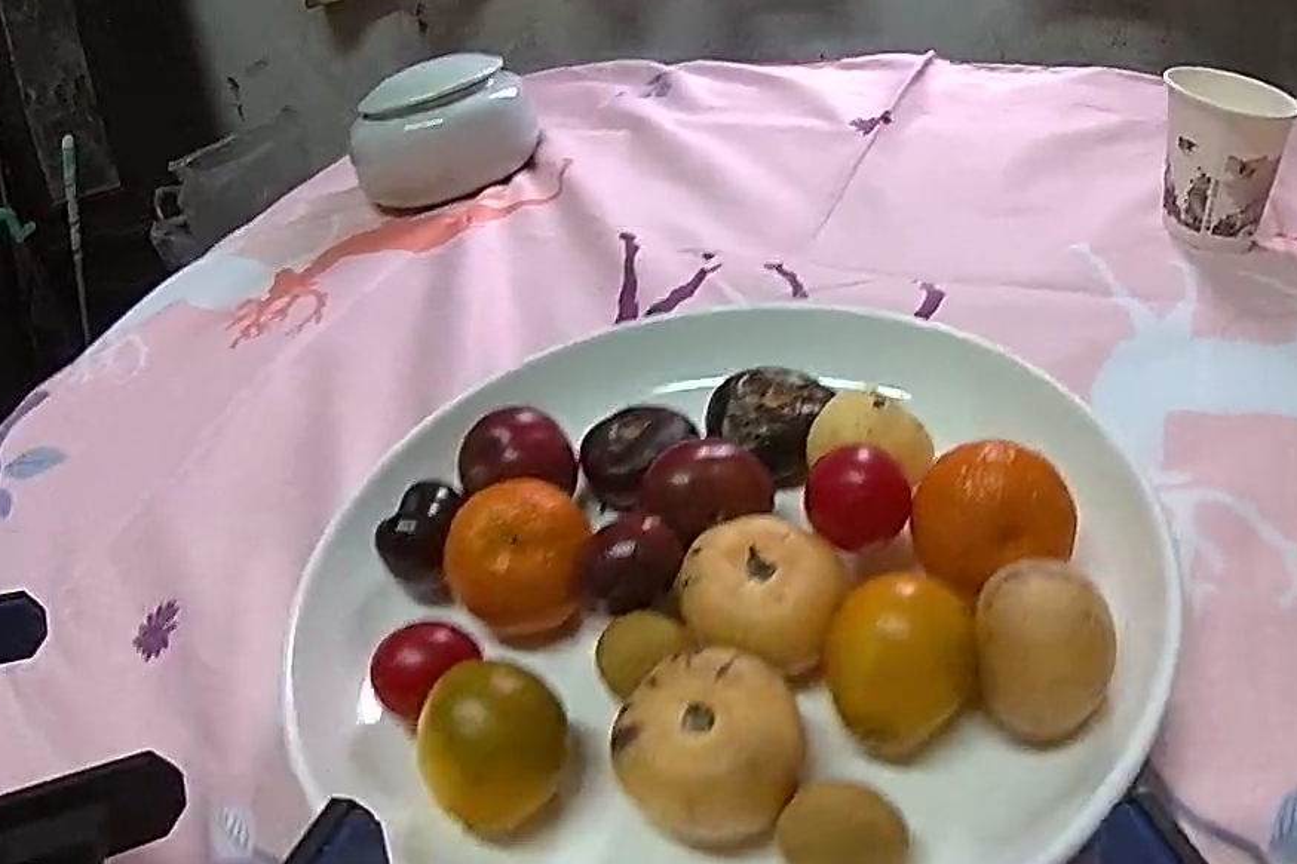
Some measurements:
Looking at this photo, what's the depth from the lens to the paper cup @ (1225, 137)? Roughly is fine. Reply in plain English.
The z-distance from the camera to the paper cup @ (1225, 137) is 36 centimeters.

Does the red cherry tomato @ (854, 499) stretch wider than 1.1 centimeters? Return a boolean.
True

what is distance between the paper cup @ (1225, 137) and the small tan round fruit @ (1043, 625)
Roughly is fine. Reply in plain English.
The vector from the paper cup @ (1225, 137) to the small tan round fruit @ (1043, 625) has a length of 31 centimeters.

